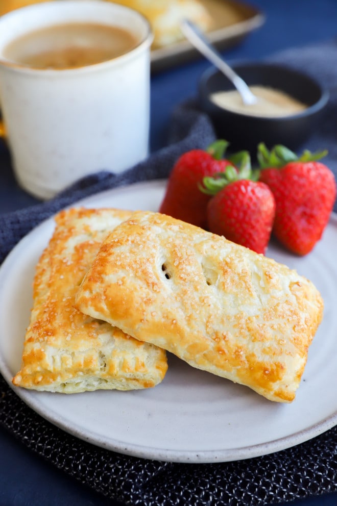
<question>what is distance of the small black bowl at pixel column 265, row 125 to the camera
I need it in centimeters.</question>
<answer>51.2 centimetres</answer>
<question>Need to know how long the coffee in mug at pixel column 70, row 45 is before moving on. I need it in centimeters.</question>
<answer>8.1 centimetres</answer>
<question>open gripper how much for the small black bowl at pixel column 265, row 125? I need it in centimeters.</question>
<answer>7.8 centimetres</answer>
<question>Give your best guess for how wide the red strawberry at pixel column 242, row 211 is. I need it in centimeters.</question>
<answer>3.6 centimetres</answer>
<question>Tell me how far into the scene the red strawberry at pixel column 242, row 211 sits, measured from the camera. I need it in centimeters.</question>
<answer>41.9 centimetres</answer>
